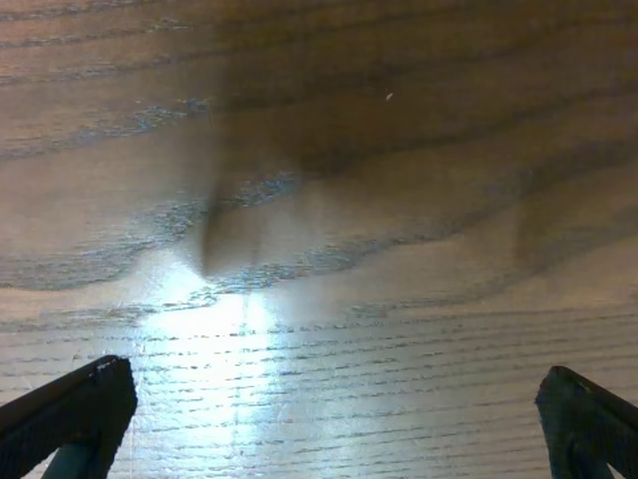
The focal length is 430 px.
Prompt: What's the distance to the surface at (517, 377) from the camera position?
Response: About 13.0 centimeters.

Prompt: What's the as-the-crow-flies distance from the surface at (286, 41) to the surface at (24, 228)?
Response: About 9.1 centimeters.

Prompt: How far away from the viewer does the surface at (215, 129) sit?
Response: About 11.5 centimeters.

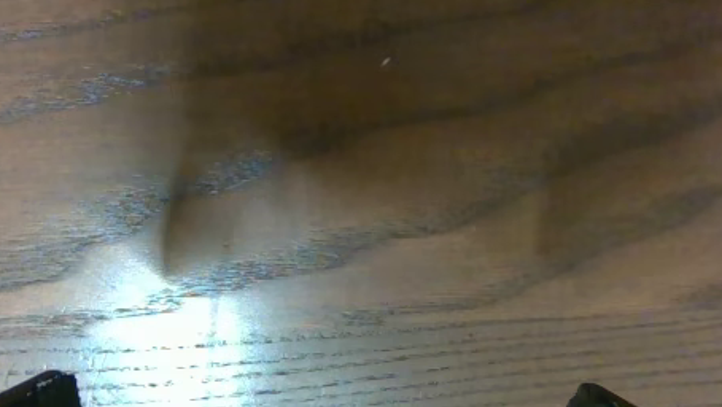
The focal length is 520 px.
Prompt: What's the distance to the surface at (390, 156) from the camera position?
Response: About 11.8 centimeters.

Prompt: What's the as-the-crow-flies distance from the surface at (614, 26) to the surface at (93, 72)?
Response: About 11.2 centimeters.

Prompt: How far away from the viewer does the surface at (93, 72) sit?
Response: About 11.0 centimeters.

